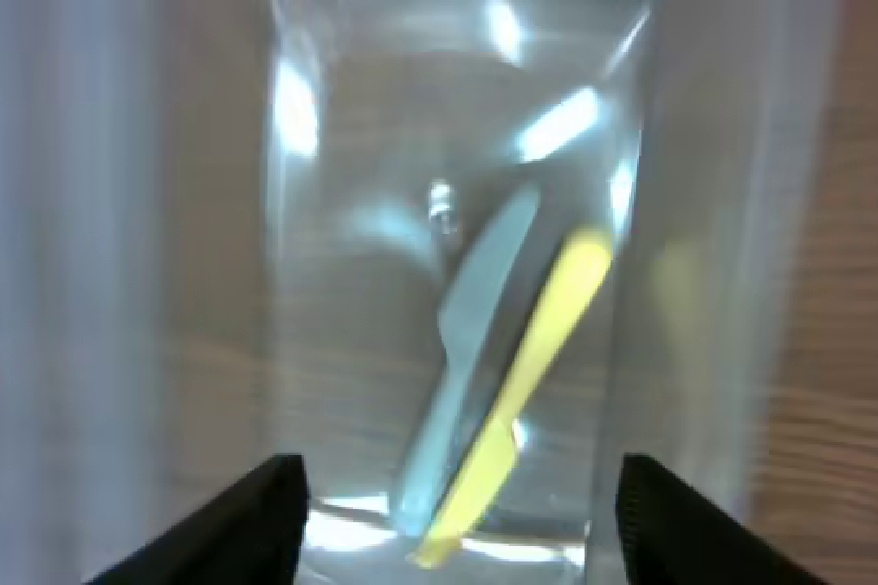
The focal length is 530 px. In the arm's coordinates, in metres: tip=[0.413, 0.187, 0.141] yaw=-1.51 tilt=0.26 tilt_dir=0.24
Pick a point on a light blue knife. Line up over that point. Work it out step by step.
Light blue knife: at (465, 333)
Going straight down, the gripper lands at: (469, 312)
Gap right in the picture ≈ -0.002 m
Gap up in the picture ≈ -0.010 m
Picture right, in the arm's axes = (cos(yaw), sin(yaw)) = (cos(-1.51), sin(-1.51)) = (0.061, -0.998)
Picture up, in the arm's axes = (-sin(yaw), cos(yaw)) = (0.998, 0.061)
Move = gap right * picture right + gap up * picture up = -0.002 * (0.061, -0.998) + (-0.010) * (0.998, 0.061) = (-0.010, 0.001) m
Target = tip + move = (0.413, 0.187) + (-0.010, 0.001) = (0.403, 0.188) m
Length of the move = sqrt((-0.010)^2 + 0.001^2) = 0.010 m
Lined up before moving (within 0.02 m)? 0.010 < 0.02, so yes
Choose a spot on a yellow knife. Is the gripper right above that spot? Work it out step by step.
Yellow knife: at (534, 366)
Going straight down, the gripper lands at: (469, 312)
Gap right in the picture ≈ 0.030 m
Gap up in the picture ≈ -0.025 m
Picture right, in the arm's axes = (cos(yaw), sin(yaw)) = (cos(-1.51), sin(-1.51)) = (0.061, -0.998)
Picture up, in the arm's axes = (-sin(yaw), cos(yaw)) = (0.998, 0.061)
Move = gap right * picture right + gap up * picture up = 0.030 * (0.061, -0.998) + (-0.025) * (0.998, 0.061) = (-0.023, -0.031) m
Target = tip + move = (0.413, 0.187) + (-0.023, -0.031) = (0.390, 0.156) m
Length of the move = sqrt((-0.023)^2 + (-0.031)^2) = 0.039 m
Lined up (within 0.02 m)? 0.039 >= 0.02, so no
